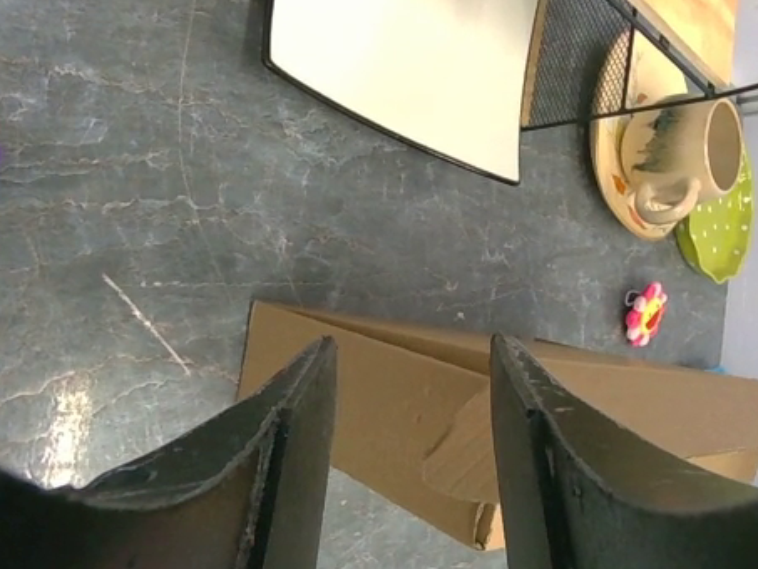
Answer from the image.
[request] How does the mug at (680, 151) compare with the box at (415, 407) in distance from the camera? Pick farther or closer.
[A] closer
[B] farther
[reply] [B]
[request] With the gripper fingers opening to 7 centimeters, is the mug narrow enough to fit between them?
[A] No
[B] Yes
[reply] [A]
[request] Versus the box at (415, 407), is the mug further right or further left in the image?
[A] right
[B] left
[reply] [A]
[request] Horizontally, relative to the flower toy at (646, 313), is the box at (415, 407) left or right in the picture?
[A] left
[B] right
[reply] [A]
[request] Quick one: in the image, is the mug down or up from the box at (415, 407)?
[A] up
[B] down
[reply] [A]
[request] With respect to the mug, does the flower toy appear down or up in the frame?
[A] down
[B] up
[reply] [A]
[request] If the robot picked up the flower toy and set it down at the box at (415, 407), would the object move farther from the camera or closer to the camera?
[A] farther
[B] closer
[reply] [B]
